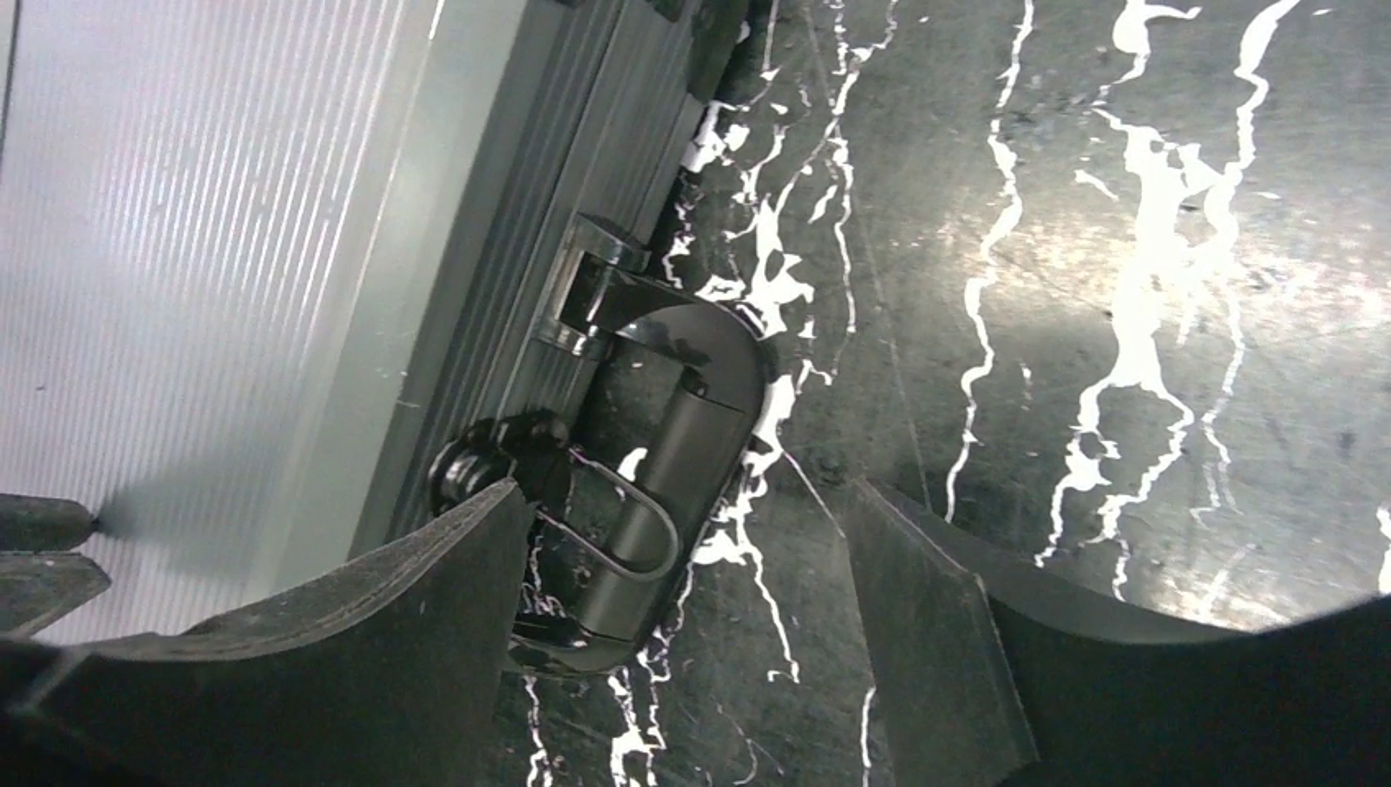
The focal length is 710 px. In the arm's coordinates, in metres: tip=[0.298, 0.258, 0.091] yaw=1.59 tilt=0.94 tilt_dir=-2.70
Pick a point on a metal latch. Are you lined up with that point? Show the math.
Metal latch: pixel (606, 304)
Where the gripper would land if lowered straight down: (809, 452)
Offset right in the image ~ -0.041 m
Offset up in the image ~ 0.044 m
Image right, in the arm's axes = (cos(yaw), sin(yaw)) = (cos(1.59), sin(1.59)) = (-0.019, 1.000)
Image up, in the arm's axes = (-sin(yaw), cos(yaw)) = (-1.000, -0.019)
Move = offset right * image right + offset up * image up = -0.041 * (-0.019, 1.000) + 0.044 * (-1.000, -0.019) = (-0.043, -0.042) m
New position = tip + move = (0.298, 0.258) + (-0.043, -0.042) = (0.255, 0.216) m
Distance to move = sqrt((-0.043)**2 + (-0.042)**2) = 0.060 m
Lined up (within 0.02 m)? 0.060 >= 0.02, so no
